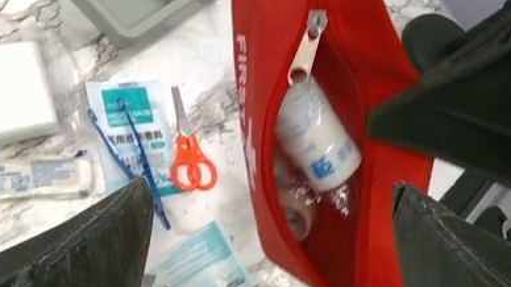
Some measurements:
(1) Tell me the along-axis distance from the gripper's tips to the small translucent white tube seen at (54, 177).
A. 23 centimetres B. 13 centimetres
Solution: B.
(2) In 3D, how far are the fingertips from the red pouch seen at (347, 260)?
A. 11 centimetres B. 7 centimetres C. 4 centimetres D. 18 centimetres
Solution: A.
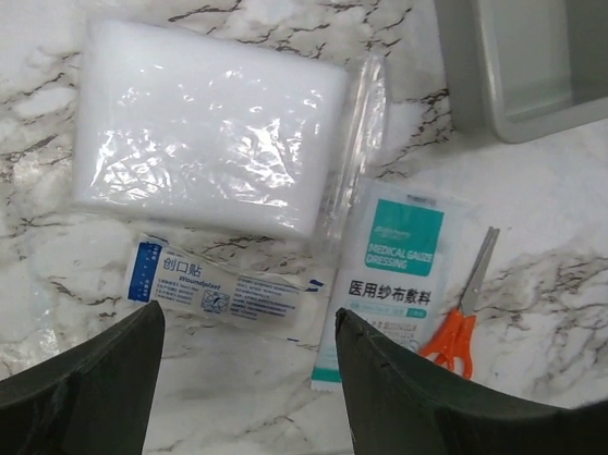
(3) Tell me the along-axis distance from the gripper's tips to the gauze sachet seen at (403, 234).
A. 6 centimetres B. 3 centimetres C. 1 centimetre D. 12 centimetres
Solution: A.
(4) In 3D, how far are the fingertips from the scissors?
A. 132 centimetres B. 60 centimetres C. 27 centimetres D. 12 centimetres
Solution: D.
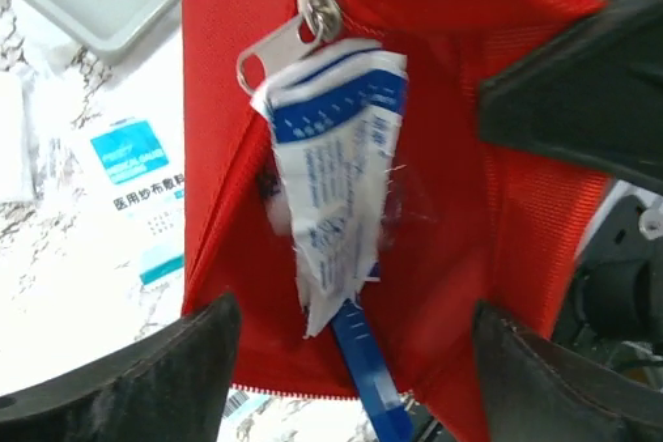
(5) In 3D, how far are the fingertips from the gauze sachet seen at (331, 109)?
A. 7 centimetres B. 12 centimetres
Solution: A.
